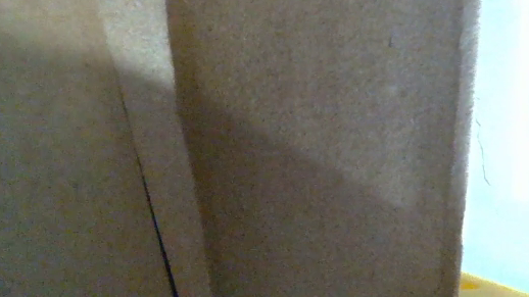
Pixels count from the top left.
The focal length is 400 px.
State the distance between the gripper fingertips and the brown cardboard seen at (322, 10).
65 mm
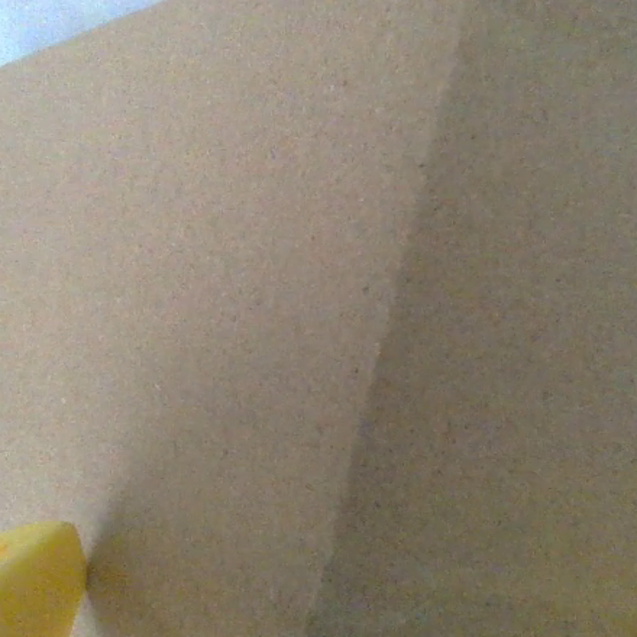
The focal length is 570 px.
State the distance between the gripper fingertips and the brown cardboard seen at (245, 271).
50 mm
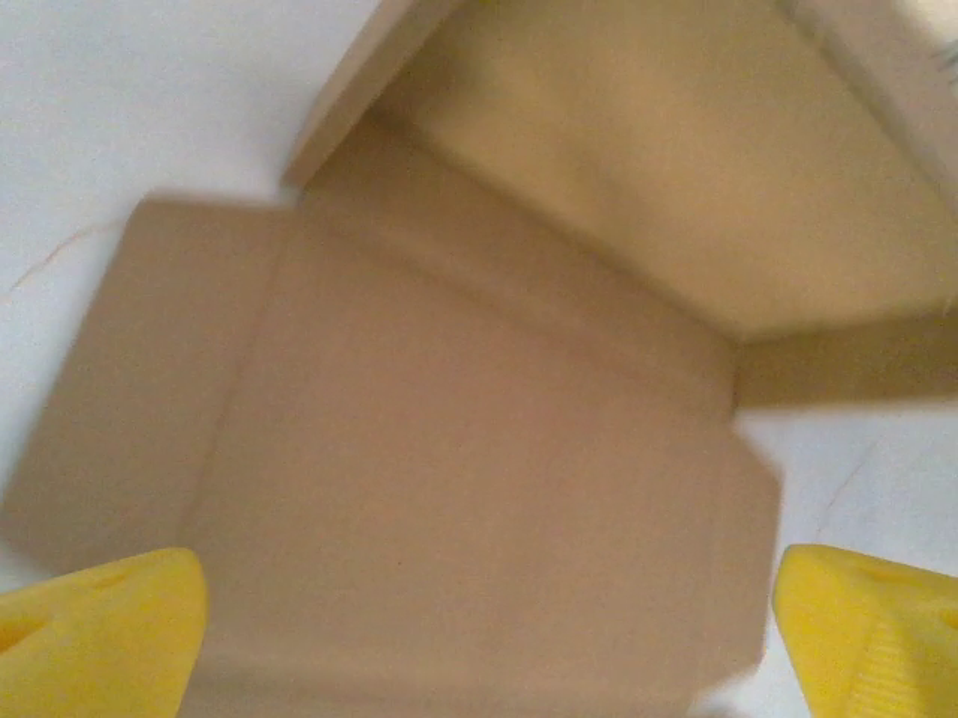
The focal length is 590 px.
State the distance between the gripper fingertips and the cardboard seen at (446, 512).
151 mm
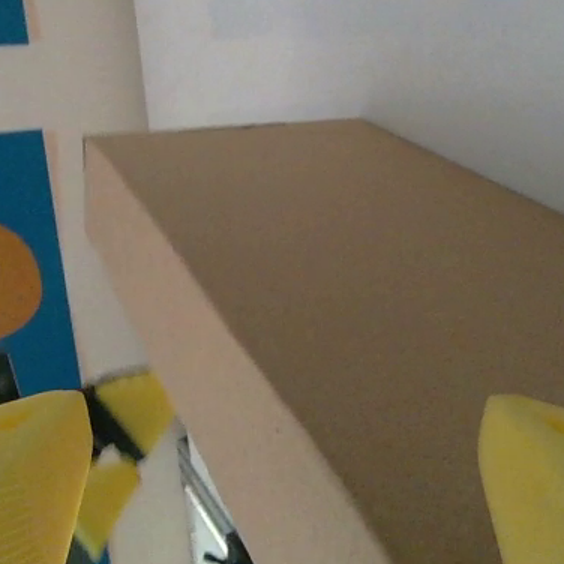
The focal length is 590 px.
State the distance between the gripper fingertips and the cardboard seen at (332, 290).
82 mm
